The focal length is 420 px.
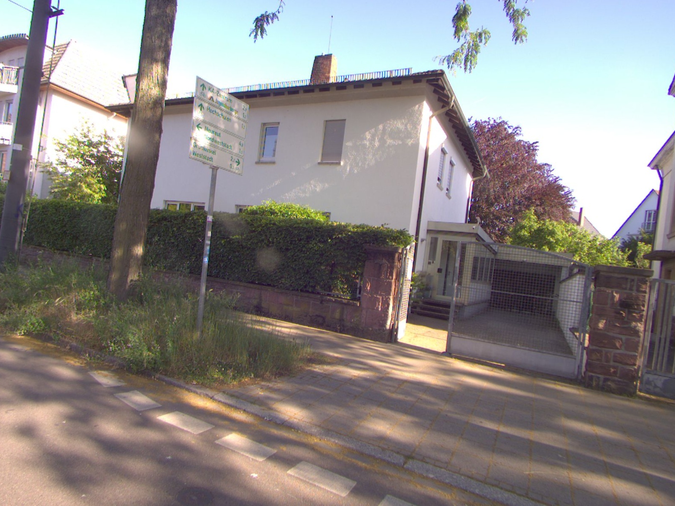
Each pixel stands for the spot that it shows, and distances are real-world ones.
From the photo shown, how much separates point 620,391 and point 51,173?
69.8 feet

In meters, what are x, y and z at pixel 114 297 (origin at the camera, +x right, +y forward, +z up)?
(-3.43, 6.20, -0.65)

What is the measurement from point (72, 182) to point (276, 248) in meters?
14.9

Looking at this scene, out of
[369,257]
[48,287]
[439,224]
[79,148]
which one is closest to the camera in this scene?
[48,287]

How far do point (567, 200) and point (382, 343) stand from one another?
148 ft

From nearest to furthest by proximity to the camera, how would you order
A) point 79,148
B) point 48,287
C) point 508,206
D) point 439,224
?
point 48,287 → point 439,224 → point 79,148 → point 508,206

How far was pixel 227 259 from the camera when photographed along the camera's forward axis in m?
9.63

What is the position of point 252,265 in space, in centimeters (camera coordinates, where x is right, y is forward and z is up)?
(-193, 931, -26)

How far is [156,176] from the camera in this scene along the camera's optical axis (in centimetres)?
667

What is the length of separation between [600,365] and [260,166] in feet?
40.8

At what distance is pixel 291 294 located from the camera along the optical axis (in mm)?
8847

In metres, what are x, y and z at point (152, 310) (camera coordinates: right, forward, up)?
(-2.71, 5.93, -0.82)

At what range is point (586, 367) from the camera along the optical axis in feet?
23.5

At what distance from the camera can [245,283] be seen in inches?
375

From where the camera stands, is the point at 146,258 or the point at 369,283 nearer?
the point at 146,258

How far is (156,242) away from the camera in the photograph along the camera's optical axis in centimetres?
1063

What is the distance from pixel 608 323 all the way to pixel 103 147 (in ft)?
70.9

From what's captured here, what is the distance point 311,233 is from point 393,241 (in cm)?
171

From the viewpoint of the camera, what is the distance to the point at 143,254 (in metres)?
6.43

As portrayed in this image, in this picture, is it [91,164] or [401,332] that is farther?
[91,164]

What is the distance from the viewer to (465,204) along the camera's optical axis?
21.2 metres

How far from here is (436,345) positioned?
8.44 m

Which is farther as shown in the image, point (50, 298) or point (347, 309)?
point (347, 309)
